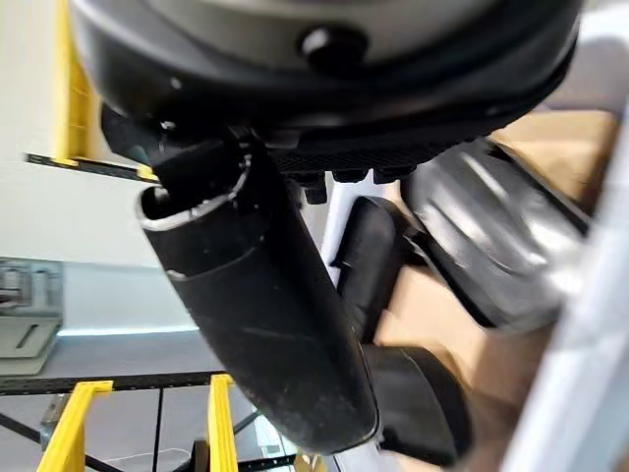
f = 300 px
Q: Which one is closer up, the surface at x=271, y=290 or the surface at x=356, y=348?
A: the surface at x=271, y=290
Q: Please tell me the depth of the surface at x=291, y=162 as seen from the camera. In centimeters, please.
A: 7.5 centimetres
Q: Is the surface at x=277, y=348 nearer the camera than the surface at x=357, y=120 is? Return a boolean.
A: false
Q: Tell me the distance from the viewpoint to the surface at x=305, y=296. In centimeters, please.
A: 7.4 centimetres
Q: In this picture, how far from the camera is the surface at x=221, y=275 in centimeters?
A: 6.5 centimetres
Q: Please estimate how far the surface at x=356, y=348 lies from the surface at x=271, y=290. In centimeters, please.
A: 3.8 centimetres
